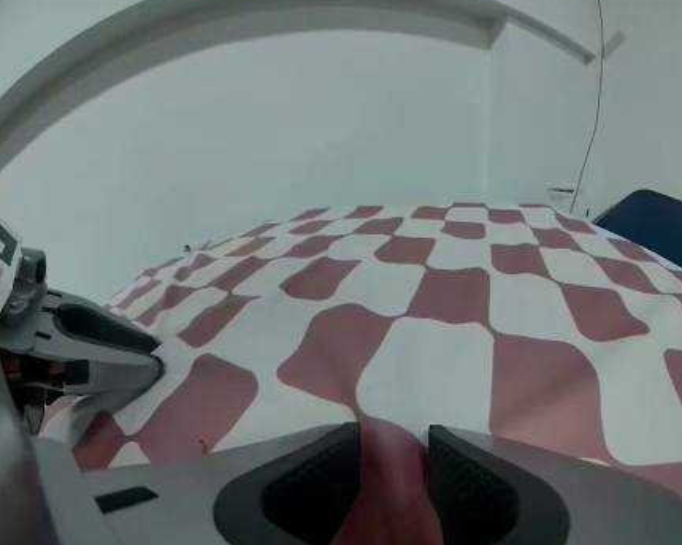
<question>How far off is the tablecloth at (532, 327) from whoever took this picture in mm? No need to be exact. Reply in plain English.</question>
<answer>The camera sees the tablecloth at (532, 327) at a depth of 130mm.</answer>
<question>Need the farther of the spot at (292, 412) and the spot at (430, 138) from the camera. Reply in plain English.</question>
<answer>Of the spot at (292, 412) and the spot at (430, 138), the one sitting further away is the spot at (430, 138).</answer>
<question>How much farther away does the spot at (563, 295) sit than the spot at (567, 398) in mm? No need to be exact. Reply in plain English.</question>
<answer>Along the optical axis, the spot at (563, 295) is offset behind the spot at (567, 398) by 69mm.</answer>
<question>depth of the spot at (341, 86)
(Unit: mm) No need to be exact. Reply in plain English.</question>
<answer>The camera sees the spot at (341, 86) at a depth of 716mm.</answer>
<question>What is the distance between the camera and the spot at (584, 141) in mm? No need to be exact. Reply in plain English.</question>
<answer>Seen from the camera, the spot at (584, 141) lies at a depth of 751mm.</answer>
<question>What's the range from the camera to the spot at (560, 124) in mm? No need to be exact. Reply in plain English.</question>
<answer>The spot at (560, 124) appears at a camera distance of 756mm.</answer>
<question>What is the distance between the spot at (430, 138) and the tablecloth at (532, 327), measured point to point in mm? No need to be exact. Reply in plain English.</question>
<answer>The spot at (430, 138) and the tablecloth at (532, 327) are 914mm apart.</answer>
